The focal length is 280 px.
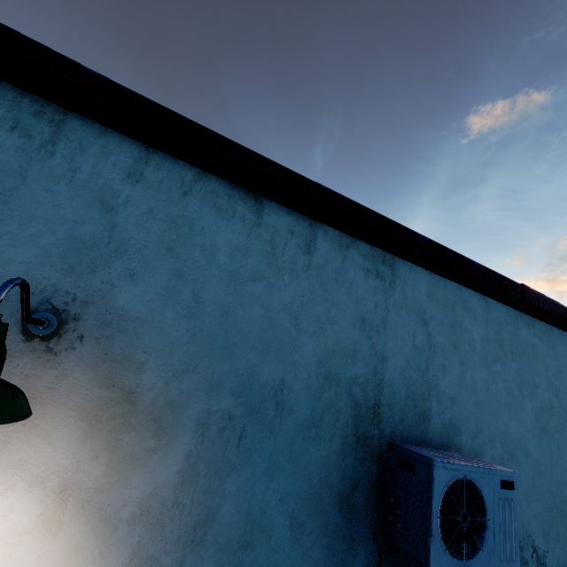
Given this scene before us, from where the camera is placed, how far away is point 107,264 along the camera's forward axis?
5.17 ft

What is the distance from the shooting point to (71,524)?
4.25ft

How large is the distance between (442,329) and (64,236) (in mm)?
2859

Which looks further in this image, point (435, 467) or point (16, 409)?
point (435, 467)

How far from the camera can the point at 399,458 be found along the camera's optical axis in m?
1.88

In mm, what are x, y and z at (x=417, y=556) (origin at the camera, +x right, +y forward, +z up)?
(750, 1585, -1528)

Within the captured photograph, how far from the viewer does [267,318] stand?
1.89 m

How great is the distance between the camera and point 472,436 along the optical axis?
7.88 ft

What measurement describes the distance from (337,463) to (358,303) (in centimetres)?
111

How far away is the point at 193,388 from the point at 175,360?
0.63 feet

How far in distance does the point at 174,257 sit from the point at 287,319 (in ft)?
2.73

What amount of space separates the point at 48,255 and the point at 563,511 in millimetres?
4642

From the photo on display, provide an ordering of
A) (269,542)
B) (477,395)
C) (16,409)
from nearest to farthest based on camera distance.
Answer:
(16,409) < (269,542) < (477,395)

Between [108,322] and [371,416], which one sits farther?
[371,416]

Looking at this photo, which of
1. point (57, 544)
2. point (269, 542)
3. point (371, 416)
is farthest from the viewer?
point (371, 416)

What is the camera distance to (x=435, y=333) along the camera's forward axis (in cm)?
248

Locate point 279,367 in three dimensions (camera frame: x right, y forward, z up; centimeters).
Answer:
(-3, 185, -55)

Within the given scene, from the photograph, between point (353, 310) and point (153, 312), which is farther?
point (353, 310)

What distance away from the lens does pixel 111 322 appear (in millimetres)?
1524

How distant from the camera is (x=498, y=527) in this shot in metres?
1.76

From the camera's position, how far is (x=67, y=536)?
1.28m

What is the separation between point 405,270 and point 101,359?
7.60 ft

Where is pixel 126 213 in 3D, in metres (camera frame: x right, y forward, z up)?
(-0.93, 1.67, 0.42)
